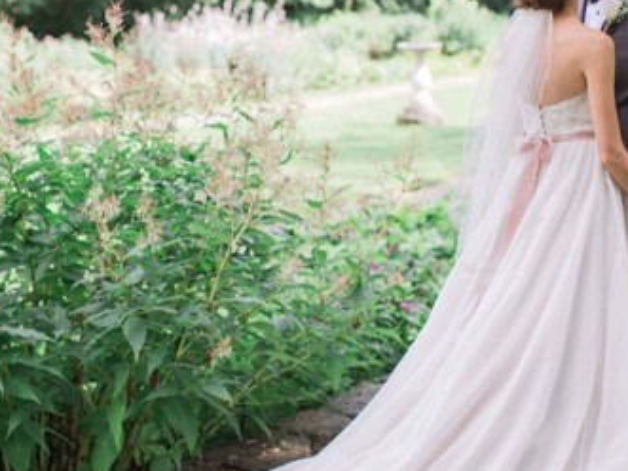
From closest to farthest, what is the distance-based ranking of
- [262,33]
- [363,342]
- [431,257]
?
[363,342], [431,257], [262,33]

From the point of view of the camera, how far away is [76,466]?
13.9 feet

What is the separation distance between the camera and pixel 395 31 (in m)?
25.0

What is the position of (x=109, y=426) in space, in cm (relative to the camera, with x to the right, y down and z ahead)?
(-62, 58, 398)

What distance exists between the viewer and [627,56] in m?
4.09

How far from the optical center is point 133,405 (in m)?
3.96

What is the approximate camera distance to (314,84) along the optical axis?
20619 mm

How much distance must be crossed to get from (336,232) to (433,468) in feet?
3.44

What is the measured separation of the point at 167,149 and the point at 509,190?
1102mm

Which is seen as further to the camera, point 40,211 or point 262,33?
point 262,33

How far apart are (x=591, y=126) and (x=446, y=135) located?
35.9 feet

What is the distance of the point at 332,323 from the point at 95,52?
123 cm

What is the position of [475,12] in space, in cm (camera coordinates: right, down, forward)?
(324, -448, 2628)

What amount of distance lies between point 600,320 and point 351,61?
59.3 ft

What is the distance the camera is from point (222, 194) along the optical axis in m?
3.78

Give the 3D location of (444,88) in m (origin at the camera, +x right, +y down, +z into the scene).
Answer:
(2.04, -2.29, 20.43)

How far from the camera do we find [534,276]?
3966mm

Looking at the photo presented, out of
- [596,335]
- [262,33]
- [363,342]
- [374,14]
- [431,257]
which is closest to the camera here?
[596,335]

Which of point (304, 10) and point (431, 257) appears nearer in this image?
point (431, 257)

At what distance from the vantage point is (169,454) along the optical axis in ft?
13.5

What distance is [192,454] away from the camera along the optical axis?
14.7 ft

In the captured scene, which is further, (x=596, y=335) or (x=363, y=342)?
(x=363, y=342)

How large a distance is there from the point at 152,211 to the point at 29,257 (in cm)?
41
